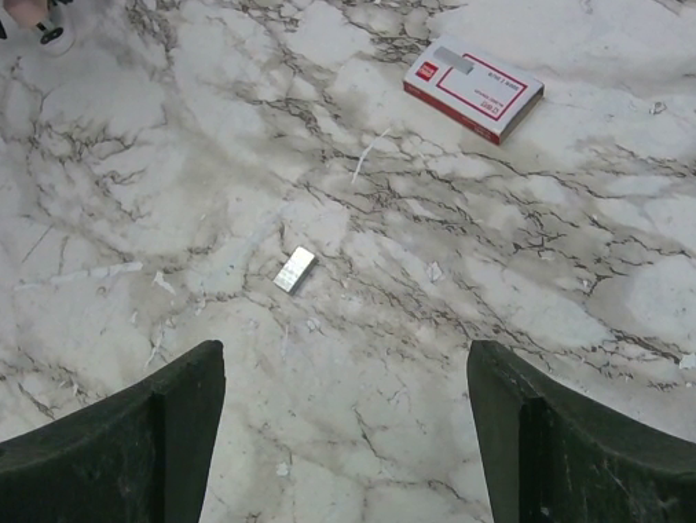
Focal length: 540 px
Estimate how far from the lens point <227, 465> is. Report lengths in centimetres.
About 26.7 centimetres.
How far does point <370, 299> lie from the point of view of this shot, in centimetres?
27.9 centimetres, roughly.
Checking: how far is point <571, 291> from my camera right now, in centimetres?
I'd say 25.4 centimetres.
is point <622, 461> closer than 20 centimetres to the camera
Yep.
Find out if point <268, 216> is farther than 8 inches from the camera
Yep.
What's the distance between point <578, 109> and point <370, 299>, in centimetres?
Approximately 15.1 centimetres.
